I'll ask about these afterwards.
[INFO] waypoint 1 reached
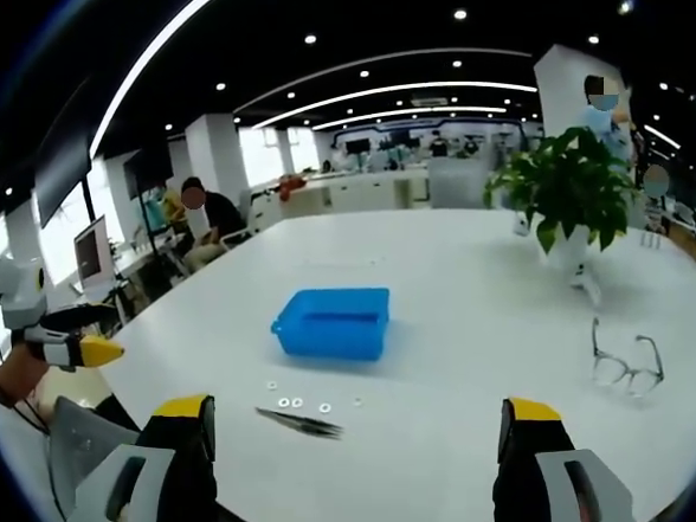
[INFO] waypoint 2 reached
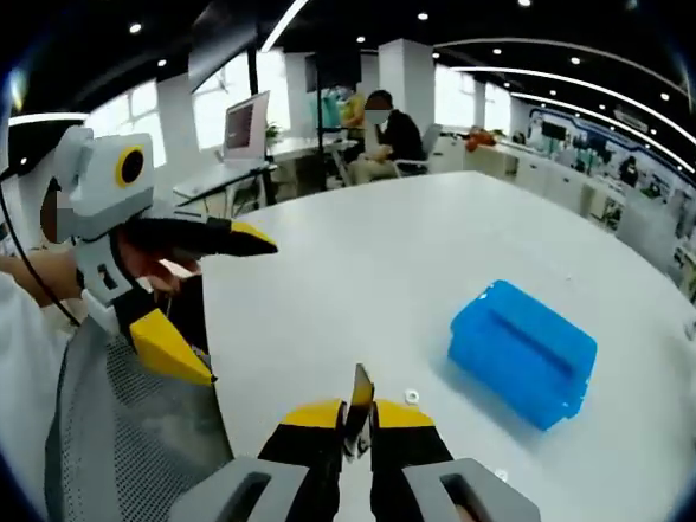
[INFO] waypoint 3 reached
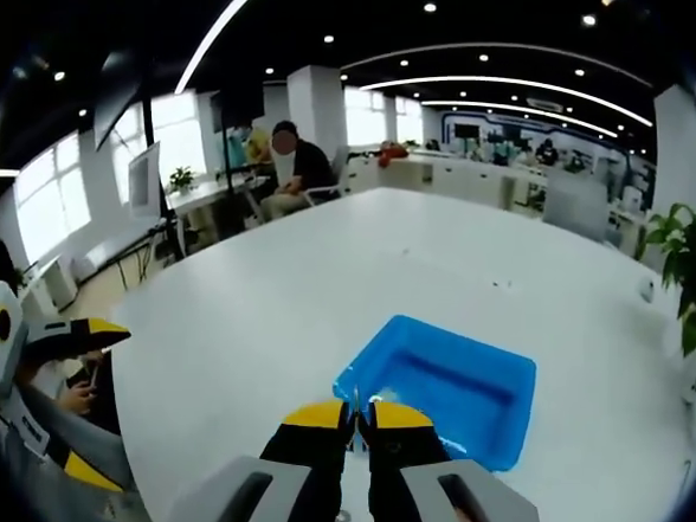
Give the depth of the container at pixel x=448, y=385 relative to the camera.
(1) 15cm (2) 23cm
(2) 23cm
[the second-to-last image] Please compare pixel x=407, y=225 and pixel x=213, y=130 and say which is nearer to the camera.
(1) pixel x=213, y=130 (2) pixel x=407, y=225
(2) pixel x=407, y=225
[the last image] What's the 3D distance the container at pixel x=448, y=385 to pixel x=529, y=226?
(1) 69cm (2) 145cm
(1) 69cm
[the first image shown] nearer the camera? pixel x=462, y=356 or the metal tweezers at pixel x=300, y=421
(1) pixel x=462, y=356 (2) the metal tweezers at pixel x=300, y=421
(2) the metal tweezers at pixel x=300, y=421
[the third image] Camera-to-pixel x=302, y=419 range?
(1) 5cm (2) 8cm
(2) 8cm
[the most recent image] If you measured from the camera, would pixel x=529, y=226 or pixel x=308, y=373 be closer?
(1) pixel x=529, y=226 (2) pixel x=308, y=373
(2) pixel x=308, y=373
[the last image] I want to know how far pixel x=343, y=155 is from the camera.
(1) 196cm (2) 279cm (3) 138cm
(1) 196cm
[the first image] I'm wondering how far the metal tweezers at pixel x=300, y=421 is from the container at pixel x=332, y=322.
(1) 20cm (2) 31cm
(1) 20cm
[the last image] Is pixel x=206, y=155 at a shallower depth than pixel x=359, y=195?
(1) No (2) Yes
(1) No
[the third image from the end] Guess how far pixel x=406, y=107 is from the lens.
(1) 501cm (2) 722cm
(1) 501cm
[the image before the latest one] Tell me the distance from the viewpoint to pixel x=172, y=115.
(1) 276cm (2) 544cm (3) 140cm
(1) 276cm
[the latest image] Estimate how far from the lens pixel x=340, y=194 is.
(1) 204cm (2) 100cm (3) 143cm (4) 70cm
(1) 204cm
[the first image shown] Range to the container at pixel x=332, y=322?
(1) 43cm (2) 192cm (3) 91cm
(1) 43cm
